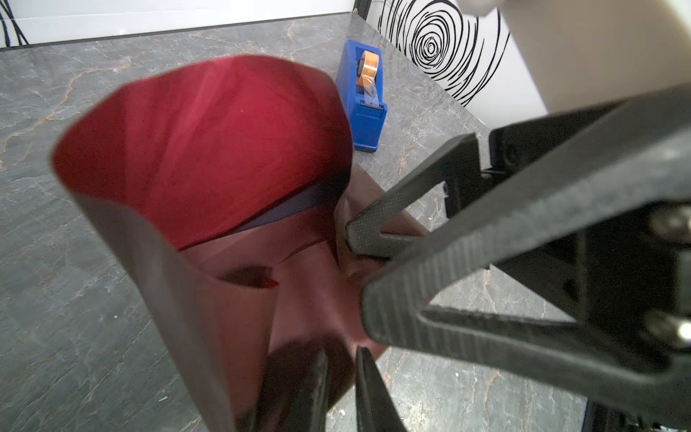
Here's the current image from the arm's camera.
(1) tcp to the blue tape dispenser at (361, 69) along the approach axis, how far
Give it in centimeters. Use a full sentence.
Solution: The forward distance from the fingertips along the gripper's axis to the blue tape dispenser at (361, 69) is 33.3 centimeters.
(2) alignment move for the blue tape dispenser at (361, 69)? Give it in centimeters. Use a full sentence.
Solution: For the TCP to aim directly at the blue tape dispenser at (361, 69), the required in-plane correction is 2.6 centimeters to the right and 11.0 centimeters up.
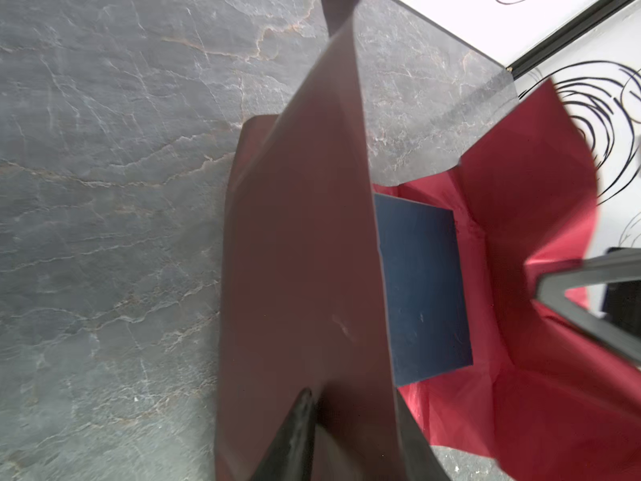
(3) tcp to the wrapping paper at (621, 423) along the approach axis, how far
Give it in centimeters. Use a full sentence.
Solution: The forward distance from the fingertips along the gripper's axis to the wrapping paper at (621, 423) is 4.0 centimeters.
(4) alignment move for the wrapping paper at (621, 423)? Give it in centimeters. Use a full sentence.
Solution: For the TCP to aim directly at the wrapping paper at (621, 423), the required in-plane correction is 16.9 centimeters to the right and 8.1 centimeters down.
